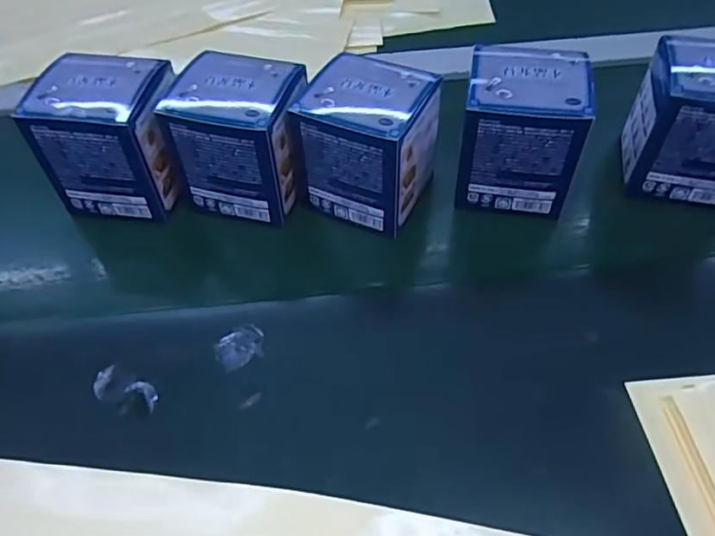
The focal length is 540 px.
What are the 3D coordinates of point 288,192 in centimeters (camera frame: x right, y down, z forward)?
(-5.2, -5.7, 41.3)

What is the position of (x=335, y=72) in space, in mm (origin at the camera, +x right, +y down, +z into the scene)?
(-15, -137, 379)

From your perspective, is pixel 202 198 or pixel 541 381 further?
pixel 202 198

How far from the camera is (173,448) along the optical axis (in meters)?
0.306

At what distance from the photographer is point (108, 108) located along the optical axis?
35.9cm

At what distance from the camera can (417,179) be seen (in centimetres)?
40.8

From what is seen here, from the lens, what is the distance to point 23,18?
1.910 ft

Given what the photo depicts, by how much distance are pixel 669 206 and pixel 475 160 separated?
171 mm

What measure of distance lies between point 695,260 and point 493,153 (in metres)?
0.200

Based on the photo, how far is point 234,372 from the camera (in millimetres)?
336

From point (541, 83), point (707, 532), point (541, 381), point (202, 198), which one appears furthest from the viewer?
point (202, 198)

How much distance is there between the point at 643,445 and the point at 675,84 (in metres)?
0.235

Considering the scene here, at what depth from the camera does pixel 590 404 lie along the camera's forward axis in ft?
1.028

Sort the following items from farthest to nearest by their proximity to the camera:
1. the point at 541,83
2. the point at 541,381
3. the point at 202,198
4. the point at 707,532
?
the point at 202,198 > the point at 541,83 > the point at 541,381 > the point at 707,532

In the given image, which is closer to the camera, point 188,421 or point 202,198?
point 188,421

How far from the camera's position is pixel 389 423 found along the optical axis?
315 mm

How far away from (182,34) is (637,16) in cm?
98.2

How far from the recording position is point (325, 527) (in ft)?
0.885

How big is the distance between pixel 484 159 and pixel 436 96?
5.6cm

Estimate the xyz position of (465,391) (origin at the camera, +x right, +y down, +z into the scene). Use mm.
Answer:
(66, 75, 330)

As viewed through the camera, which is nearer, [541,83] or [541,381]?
[541,381]

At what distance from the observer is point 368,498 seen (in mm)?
284

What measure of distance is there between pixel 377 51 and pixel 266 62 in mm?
204
